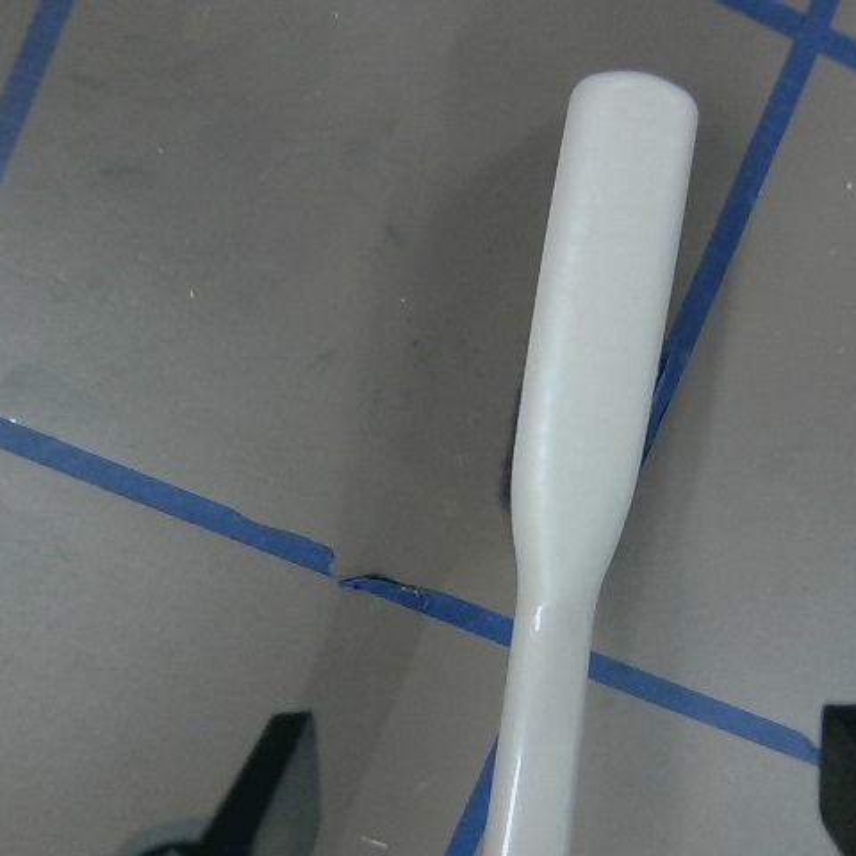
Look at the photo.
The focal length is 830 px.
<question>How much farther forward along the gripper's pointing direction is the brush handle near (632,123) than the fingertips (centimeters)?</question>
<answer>Around 9.2cm</answer>
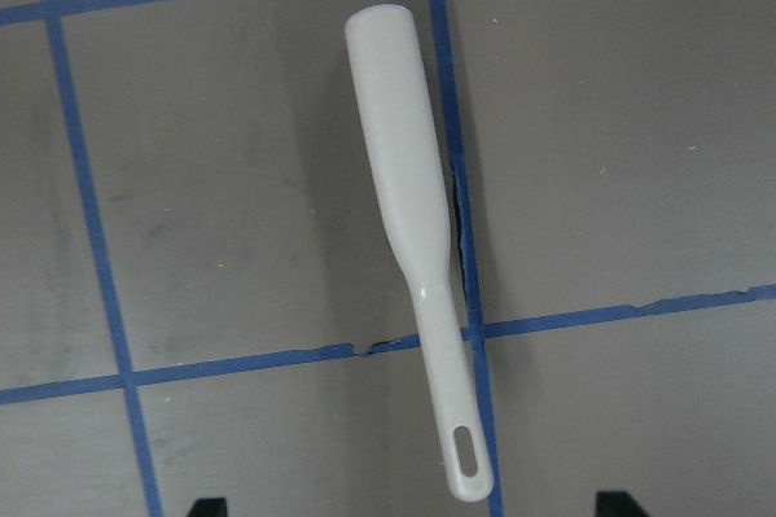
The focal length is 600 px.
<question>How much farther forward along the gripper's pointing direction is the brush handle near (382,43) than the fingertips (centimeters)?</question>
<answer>Around 18.3cm</answer>
